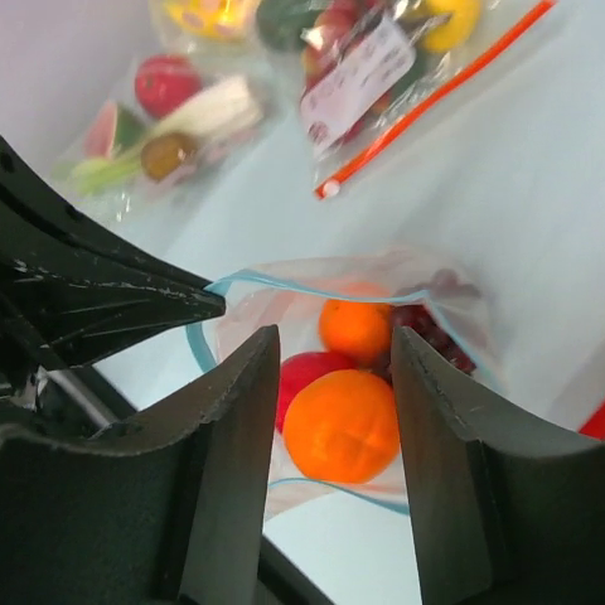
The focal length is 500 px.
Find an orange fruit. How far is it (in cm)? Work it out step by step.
Position in the image: (342, 427)
Endpoints: (340, 371), (340, 482)
Apparent size = 482 − 371 = 111 px
Physical size ≈ 6.9 cm
Depth = focal length × physical size / apparent size = 500 × 6.9 / 111 = 31.1 cm
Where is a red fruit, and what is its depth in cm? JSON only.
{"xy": [168, 78], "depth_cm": 62.1}
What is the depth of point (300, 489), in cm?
47.1
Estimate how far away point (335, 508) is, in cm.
45.3
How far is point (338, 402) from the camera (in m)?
0.315
